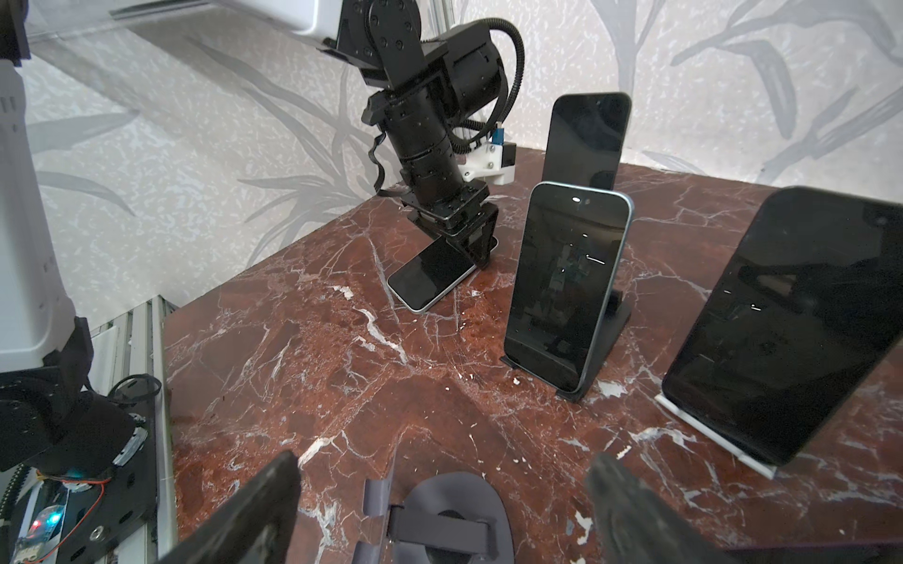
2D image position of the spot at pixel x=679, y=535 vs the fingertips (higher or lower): lower
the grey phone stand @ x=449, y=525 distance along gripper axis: 5.6 cm
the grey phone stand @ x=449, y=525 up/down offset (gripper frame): 13.5 cm down
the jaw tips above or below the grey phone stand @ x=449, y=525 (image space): above
